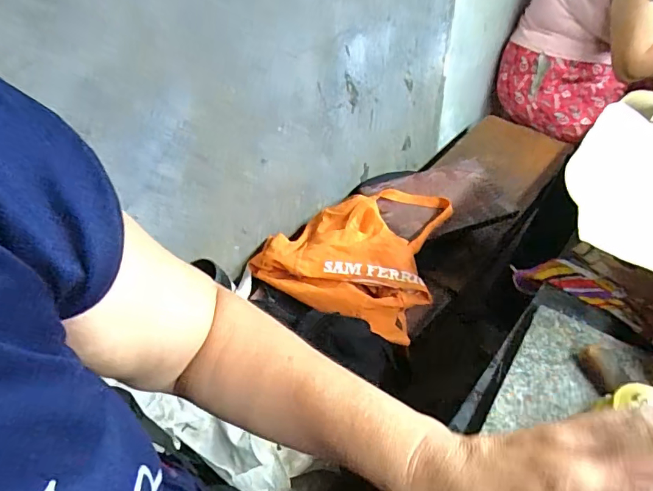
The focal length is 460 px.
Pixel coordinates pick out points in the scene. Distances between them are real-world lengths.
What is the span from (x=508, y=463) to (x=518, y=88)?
1195 millimetres

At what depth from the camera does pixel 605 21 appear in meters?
1.062

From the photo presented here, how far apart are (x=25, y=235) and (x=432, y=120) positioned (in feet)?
3.574

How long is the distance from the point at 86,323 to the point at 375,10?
761 millimetres

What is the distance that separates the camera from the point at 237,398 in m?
0.313

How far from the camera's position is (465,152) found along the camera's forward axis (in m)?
1.165

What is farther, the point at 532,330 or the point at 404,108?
the point at 404,108

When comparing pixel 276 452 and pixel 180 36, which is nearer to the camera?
pixel 180 36

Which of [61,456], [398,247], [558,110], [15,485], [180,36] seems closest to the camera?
[15,485]

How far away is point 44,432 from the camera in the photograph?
7.47 inches

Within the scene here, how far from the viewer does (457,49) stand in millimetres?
1092

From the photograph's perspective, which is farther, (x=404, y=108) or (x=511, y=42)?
(x=511, y=42)

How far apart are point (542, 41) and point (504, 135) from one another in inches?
10.46

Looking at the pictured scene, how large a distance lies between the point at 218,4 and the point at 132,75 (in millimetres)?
146

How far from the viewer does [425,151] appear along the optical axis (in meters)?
1.192

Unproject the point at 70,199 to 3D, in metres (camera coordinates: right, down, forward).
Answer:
(-0.099, -0.018, 0.190)

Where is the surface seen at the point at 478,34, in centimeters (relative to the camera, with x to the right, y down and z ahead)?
(38.0, -52.3, 114.7)

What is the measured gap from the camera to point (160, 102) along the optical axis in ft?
1.995

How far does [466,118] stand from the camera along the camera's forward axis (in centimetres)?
125.1

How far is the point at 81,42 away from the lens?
1.700ft

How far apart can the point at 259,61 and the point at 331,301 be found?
377 mm

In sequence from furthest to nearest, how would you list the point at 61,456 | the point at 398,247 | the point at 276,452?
the point at 398,247 > the point at 276,452 > the point at 61,456

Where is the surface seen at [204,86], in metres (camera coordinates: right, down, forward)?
(-0.159, -0.208, 0.634)
